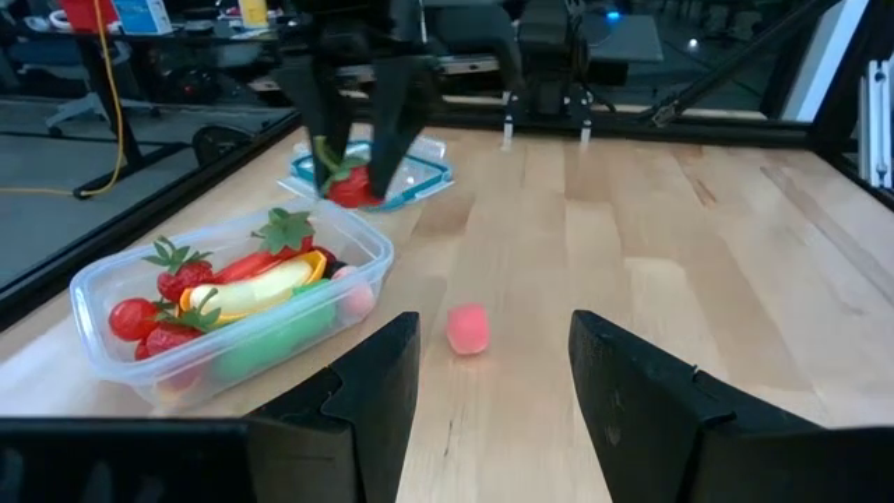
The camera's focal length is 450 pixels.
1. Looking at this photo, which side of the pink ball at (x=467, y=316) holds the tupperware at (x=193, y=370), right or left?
left
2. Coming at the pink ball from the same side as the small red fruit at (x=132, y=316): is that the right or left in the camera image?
left
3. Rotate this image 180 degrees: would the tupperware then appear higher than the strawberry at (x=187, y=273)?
yes
